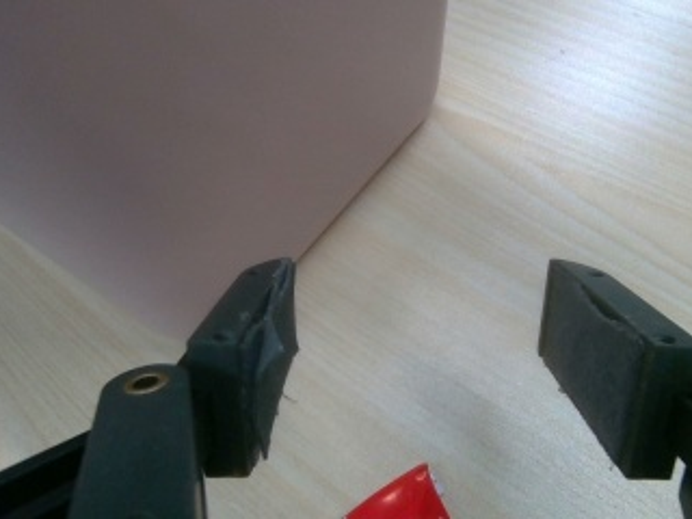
> Between the box wall at [167, 120] and point [379, 331], what's closest to the camera?
The box wall at [167, 120]
> Tell me the distance from the camera to point [593, 217].
169 mm
> Checking: how far is point [171, 74] from the box wall at [167, 120]?
8 mm
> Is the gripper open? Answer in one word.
Yes
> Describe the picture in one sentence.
Two black gripper jaws are over a light wood-grain surface, with a large pale pinkish object behind them and part of a shiny red object at the bottom edge.
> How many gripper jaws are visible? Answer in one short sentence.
There are two gripper jaws.
